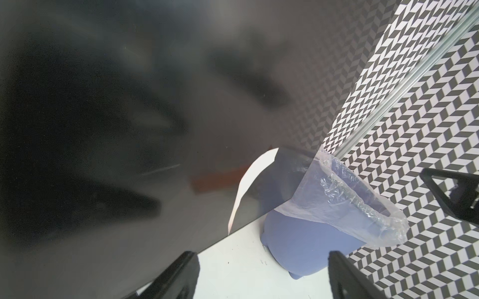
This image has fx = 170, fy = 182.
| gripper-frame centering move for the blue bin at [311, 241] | Right by 13.5 cm; down by 23.3 cm. |
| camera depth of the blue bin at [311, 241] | 36.9 cm. |
